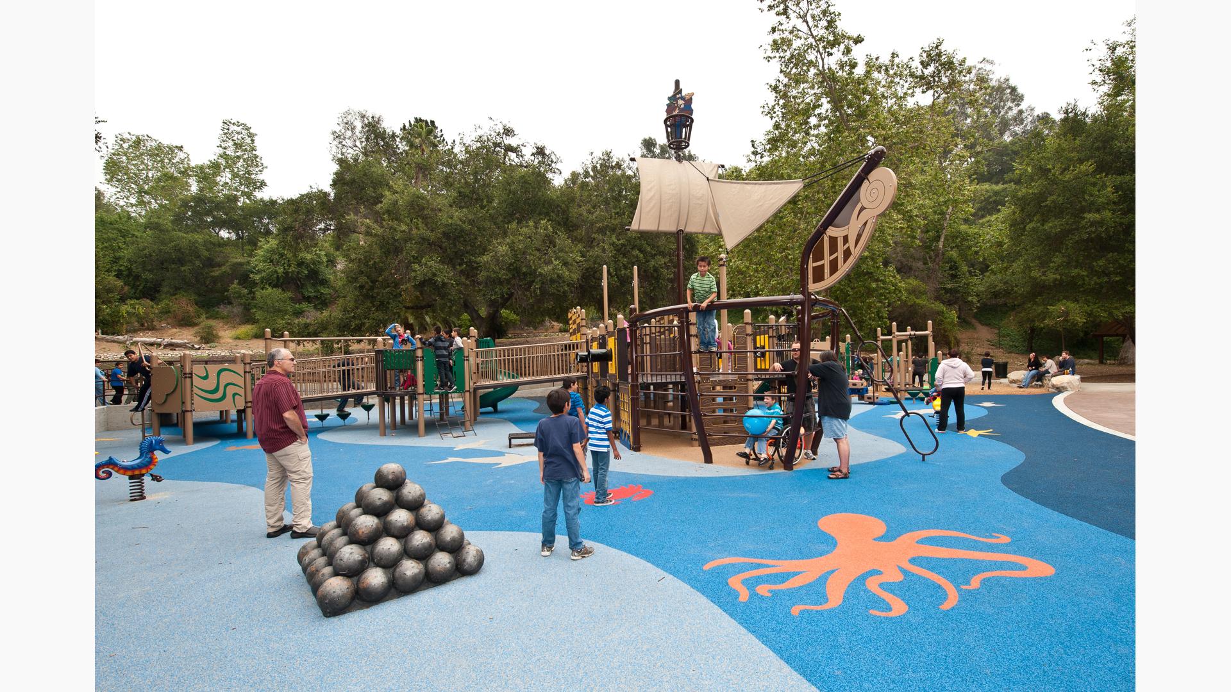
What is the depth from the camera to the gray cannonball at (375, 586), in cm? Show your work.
Opposite edges: (373, 566), (373, 602)
Real span across the view ≈ 25.9 cm
Span in the image = 602 - 566 = 36 px
Focal length ≈ 580 px
Depth = focal length × real span / span in the image = 580 × 25.9 / 36 = 417.3 cm
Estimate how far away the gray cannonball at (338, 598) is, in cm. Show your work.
Opposite edges: (335, 575), (335, 615)
Real span across the view ≈ 27.7 cm
Span in the image = 615 - 575 = 40 px
Depth = focal length × real span / span in the image = 580 × 27.7 / 40 = 401.6 cm
